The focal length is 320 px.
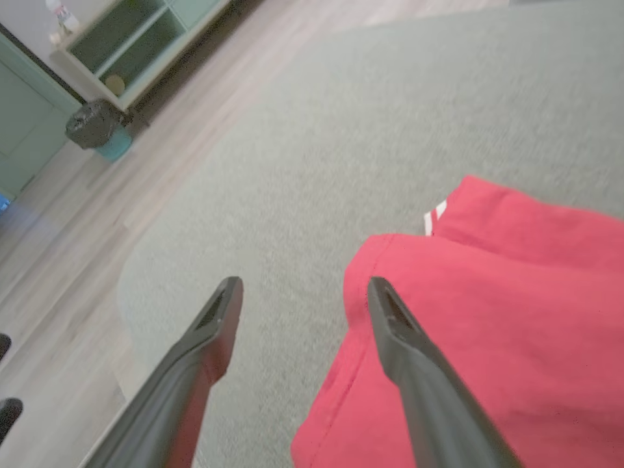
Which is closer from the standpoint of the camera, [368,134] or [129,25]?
[368,134]

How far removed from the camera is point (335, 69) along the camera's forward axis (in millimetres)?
407

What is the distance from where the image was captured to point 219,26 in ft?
7.156

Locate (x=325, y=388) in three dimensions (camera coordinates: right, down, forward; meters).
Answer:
(0.008, 0.088, 0.176)

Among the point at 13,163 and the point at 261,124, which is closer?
the point at 261,124

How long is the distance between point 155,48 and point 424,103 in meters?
2.069

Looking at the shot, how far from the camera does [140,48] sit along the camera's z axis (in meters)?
1.807

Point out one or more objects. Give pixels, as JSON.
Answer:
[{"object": "garment", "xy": [535, 337]}]

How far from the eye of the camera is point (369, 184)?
259 millimetres

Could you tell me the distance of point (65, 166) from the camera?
2167mm

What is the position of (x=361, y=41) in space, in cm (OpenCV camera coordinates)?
(6.1, -23.8, 41.6)

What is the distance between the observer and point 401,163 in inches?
10.08

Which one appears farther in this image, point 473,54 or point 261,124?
point 261,124

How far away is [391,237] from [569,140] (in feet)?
0.413

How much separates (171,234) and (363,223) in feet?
0.828

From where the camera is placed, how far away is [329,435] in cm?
15.8

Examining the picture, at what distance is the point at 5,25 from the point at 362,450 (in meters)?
2.767

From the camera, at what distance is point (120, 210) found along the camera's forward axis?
1.418 metres
